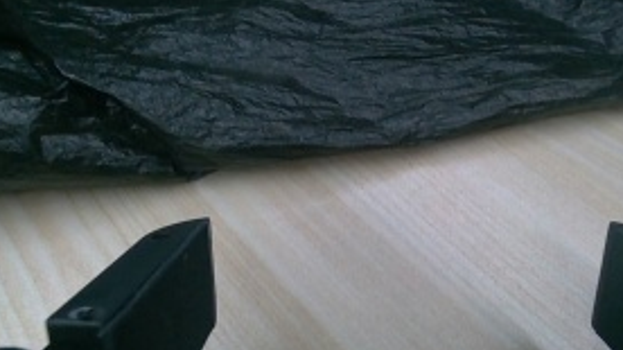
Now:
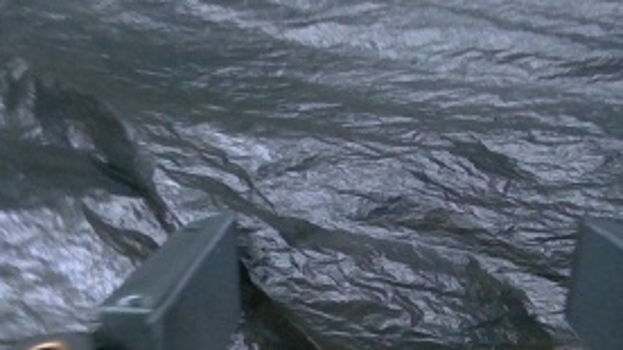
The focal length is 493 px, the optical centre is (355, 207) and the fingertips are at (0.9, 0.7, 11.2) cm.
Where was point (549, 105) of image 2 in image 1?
out of view
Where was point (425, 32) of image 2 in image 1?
out of view
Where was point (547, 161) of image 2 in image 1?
[357, 13]
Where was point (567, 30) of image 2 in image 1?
out of view
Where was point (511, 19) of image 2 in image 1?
out of view
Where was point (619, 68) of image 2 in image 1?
out of view
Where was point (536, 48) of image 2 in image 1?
out of view
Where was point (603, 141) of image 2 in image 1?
out of view
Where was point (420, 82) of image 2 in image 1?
out of view
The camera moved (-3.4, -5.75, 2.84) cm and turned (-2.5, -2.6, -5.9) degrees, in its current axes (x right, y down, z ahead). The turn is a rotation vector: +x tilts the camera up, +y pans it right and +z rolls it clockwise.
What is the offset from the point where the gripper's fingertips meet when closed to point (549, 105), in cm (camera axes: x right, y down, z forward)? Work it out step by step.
Match in image 1: out of view, so can't triangulate
Depth ≈ 14.7 cm
Right of the camera = (x - centre x) * depth / focal length = (549 - 355) * 14.7 / 493 = 5.8 cm
Down from the camera = (y - centre y) * depth / focal length = (105 - 207) * 14.7 / 493 = -3.0 cm
Offset = (right, down, depth) - fingertips = (5.8, -3.0, 14.7) - (0.9, 0.7, 11.2) = (4.9, -3.7, 3.5) cm
Between the fingers? no
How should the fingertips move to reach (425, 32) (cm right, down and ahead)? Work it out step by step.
Match in image 1: out of view, so can't triangulate
Depth ≈ 17.1 cm
Right of the camera = (x - centre x) * depth / focal length = (425 - 355) * 17.1 / 493 = 2.4 cm
Down from the camera = (y - centre y) * depth / focal length = (32 - 207) * 17.1 / 493 = -6.1 cm
Offset = (right, down, depth) - fingertips = (2.4, -6.1, 17.1) - (0.9, 0.7, 11.2) = (1.5, -6.8, 5.9) cm
Between the fingers? no
